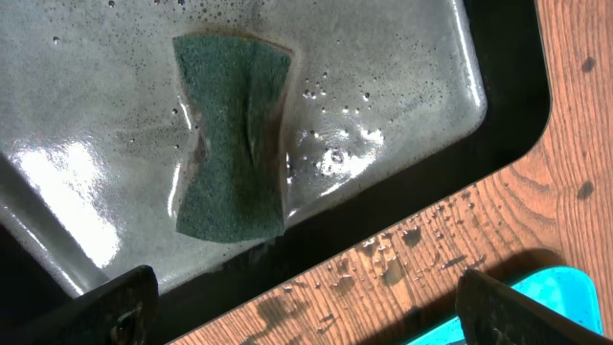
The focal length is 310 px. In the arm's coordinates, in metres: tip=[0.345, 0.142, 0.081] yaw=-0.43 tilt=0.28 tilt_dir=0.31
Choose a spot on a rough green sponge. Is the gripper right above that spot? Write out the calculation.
Rough green sponge: pixel (233, 67)
Spot straight below the gripper: (280, 211)
Offset right in the picture ≈ -0.019 m
Offset up in the picture ≈ 0.065 m
Picture right, in the arm's axes = (cos(yaw), sin(yaw)) = (cos(-0.43), sin(-0.43)) = (0.909, -0.417)
Picture up, in the arm's axes = (-sin(yaw), cos(yaw)) = (0.417, 0.909)
Move = offset right × picture right + offset up × picture up = -0.019 × (0.909, -0.417) + 0.065 × (0.417, 0.909) = (0.010, 0.067) m
Target = tip + move = (0.345, 0.142) + (0.010, 0.067) = (0.355, 0.209) m
Distance to move = √(0.010² + 0.067²) = 0.068 m
Lined up (within 0.02 m)? 0.068 ≥ 0.02, so no
